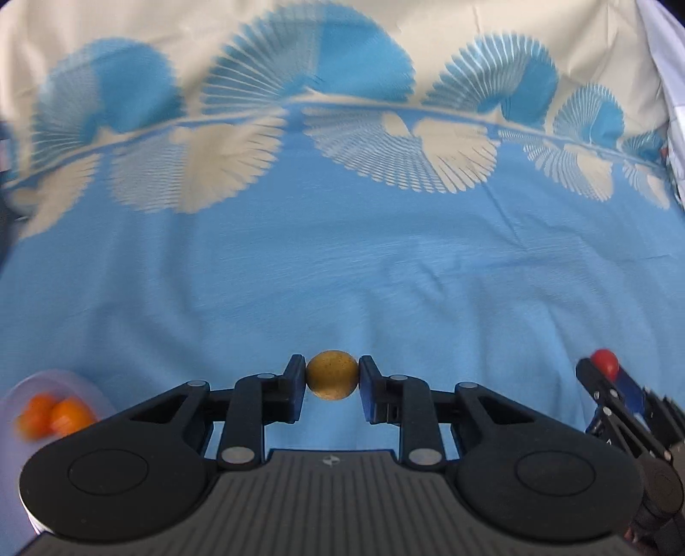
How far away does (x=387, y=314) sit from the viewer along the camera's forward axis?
0.247 meters

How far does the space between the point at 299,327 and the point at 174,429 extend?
0.175m

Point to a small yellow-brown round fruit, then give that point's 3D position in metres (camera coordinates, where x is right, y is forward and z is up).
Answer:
(332, 374), at (-0.001, 0.126, -0.036)

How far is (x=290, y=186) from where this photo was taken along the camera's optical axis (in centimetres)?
31.2

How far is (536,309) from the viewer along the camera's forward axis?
0.252 meters

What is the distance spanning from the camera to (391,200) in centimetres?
30.7

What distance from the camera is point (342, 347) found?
9.17 inches

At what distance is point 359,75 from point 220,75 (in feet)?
0.552

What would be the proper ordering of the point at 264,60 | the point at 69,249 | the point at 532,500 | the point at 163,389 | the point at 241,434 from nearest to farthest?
1. the point at 532,500
2. the point at 241,434
3. the point at 163,389
4. the point at 69,249
5. the point at 264,60

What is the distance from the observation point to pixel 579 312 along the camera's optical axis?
248 mm

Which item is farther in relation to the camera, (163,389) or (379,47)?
(379,47)

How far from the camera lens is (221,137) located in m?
0.332

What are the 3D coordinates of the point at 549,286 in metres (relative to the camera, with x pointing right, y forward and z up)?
(0.214, 0.264, -0.001)

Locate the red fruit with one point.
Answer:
(605, 362)

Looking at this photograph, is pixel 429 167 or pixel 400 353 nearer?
pixel 400 353

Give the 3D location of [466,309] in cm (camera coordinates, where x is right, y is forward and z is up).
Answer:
(11.2, 25.1, -1.9)

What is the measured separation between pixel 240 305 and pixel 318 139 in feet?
0.714

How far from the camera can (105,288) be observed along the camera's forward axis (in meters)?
0.240

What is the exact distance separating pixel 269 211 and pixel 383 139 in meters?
0.170

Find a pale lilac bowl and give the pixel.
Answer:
(60, 383)
